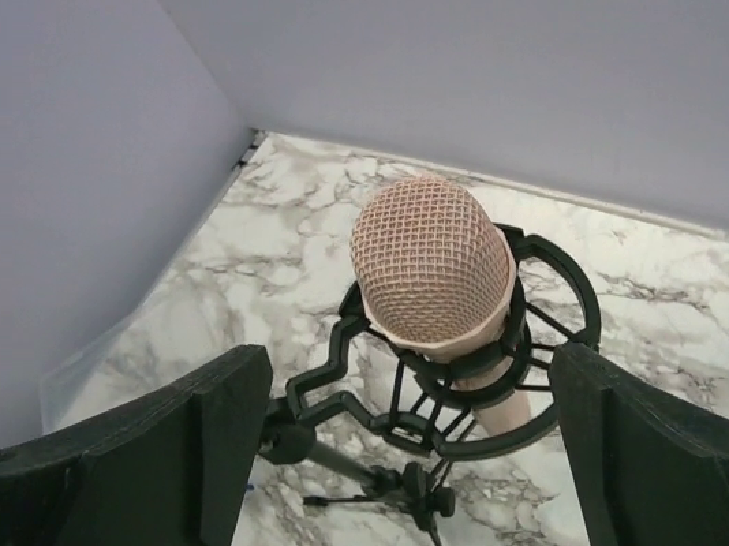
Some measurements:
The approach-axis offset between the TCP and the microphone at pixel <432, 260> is 1.7 cm.
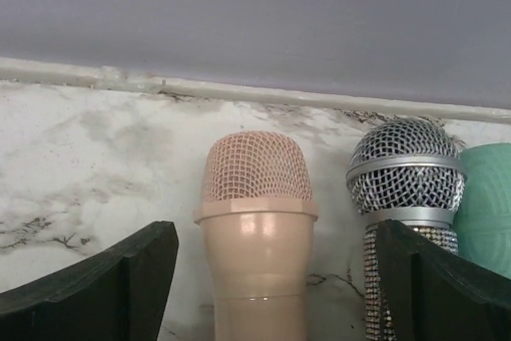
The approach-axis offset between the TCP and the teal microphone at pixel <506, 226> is 0.7 cm.
